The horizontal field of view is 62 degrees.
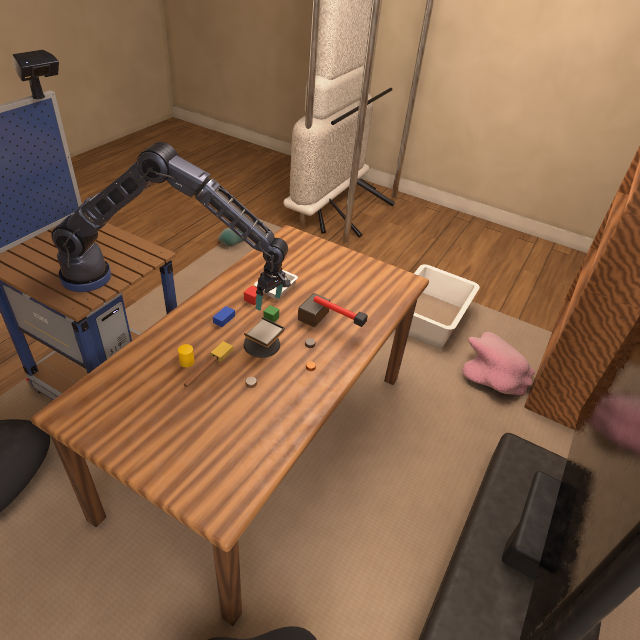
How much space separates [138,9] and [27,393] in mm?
3905

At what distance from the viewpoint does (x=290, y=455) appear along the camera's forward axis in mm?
1761

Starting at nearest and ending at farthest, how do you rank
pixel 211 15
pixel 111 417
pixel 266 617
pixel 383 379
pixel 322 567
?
pixel 111 417
pixel 266 617
pixel 322 567
pixel 383 379
pixel 211 15

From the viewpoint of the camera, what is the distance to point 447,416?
286.8 cm

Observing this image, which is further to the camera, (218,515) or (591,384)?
(591,384)

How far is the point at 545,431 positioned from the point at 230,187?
3.25 metres

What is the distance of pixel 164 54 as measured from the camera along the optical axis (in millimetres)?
5365

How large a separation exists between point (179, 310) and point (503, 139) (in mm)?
3139

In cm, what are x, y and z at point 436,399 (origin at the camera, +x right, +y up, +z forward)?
(65.3, -44.5, 295.4)

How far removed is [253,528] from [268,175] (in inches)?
136.02

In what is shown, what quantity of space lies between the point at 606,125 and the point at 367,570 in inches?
135.44

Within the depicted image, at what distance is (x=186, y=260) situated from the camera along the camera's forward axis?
3.80m

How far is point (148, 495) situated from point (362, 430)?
4.460 feet

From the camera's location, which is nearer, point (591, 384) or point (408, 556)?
point (408, 556)

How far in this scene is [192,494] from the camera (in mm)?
1628

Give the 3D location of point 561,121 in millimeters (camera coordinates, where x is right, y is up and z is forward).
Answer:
(1789, 1470, 3907)

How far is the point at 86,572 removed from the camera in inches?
83.32

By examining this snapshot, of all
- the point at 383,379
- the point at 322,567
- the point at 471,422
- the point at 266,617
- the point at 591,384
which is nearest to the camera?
the point at 266,617

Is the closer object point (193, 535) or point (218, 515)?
point (218, 515)

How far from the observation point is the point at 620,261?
7.416ft

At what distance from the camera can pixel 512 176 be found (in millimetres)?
4306

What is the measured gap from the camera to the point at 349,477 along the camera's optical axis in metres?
2.54

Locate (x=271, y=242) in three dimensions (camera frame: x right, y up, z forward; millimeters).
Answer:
(-174, 278, 1889)
